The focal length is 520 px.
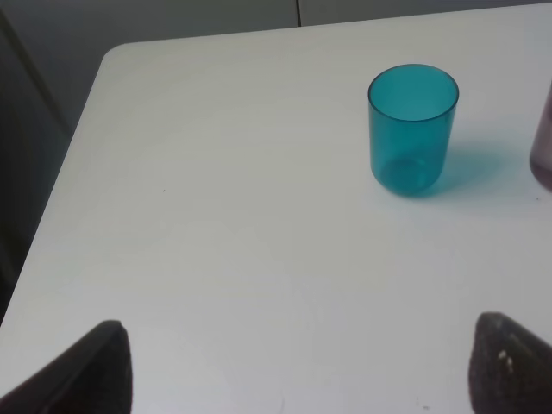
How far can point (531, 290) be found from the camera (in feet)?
1.321

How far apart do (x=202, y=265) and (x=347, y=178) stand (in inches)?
6.25

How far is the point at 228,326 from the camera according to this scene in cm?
41.5

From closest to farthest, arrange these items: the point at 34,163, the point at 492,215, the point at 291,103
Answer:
the point at 492,215, the point at 291,103, the point at 34,163

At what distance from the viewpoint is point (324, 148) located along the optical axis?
527mm

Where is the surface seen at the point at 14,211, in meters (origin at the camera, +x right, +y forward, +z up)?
(-0.554, 1.124, -0.016)

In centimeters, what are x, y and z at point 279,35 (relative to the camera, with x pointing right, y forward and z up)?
(0.6, 66.9, 21.4)

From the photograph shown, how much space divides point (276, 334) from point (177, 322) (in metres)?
0.082

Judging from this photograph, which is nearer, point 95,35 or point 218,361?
point 218,361

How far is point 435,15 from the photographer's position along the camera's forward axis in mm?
651

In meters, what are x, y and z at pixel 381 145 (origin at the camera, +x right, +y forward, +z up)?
(0.089, 0.439, 0.049)

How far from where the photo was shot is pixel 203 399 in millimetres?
380

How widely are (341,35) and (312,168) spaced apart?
22.6 cm

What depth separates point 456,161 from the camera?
0.495m

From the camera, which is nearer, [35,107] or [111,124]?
[111,124]

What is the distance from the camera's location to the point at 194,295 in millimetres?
437

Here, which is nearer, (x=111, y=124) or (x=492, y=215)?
(x=492, y=215)

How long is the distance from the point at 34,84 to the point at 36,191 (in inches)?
11.58

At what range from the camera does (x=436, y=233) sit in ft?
1.464

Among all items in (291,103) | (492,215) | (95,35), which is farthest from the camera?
(95,35)

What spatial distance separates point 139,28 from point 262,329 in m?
0.598

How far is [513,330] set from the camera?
103 millimetres

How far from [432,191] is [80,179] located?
35.0cm
